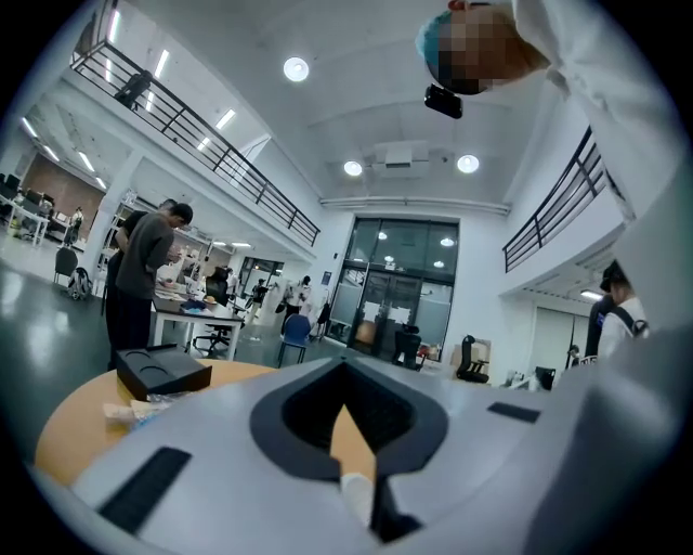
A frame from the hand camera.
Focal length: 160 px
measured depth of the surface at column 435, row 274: 158.4 in
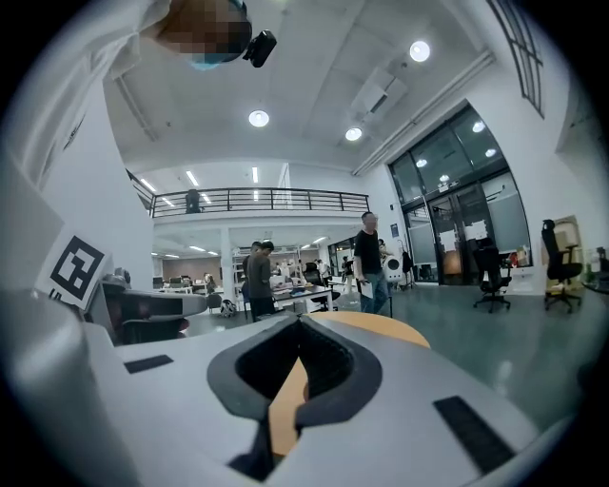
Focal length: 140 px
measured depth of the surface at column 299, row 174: 177.0 in
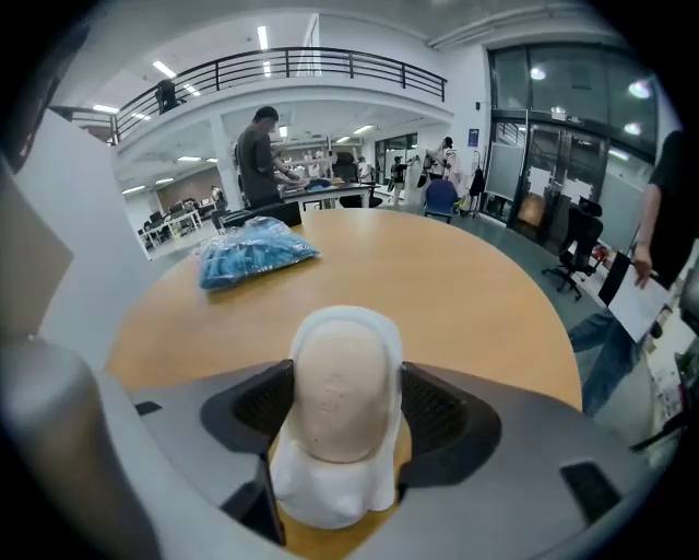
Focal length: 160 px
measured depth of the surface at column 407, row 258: 12.9 in
